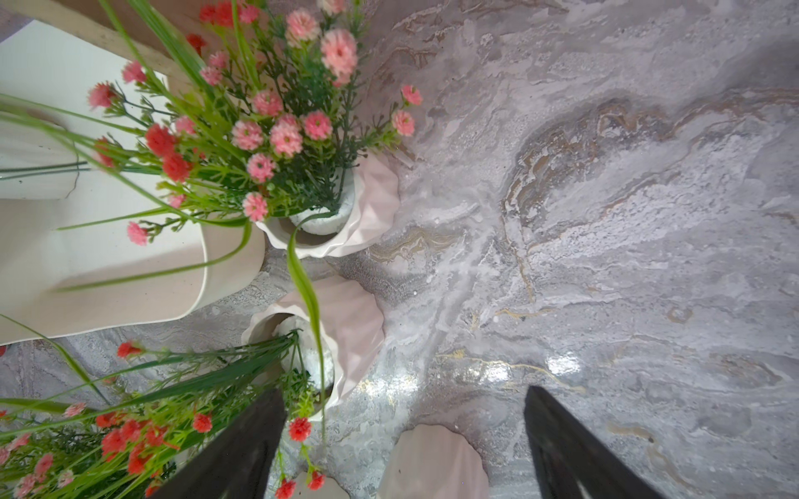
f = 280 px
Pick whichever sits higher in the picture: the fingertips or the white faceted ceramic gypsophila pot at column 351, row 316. the white faceted ceramic gypsophila pot at column 351, row 316
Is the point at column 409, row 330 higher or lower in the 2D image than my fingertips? higher
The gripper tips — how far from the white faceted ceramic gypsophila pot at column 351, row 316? roughly 5 in
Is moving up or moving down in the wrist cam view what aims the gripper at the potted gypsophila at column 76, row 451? down
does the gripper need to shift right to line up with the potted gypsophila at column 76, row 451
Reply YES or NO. NO
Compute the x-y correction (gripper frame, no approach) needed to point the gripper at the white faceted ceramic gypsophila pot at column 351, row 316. left: 2 in / down: 2 in
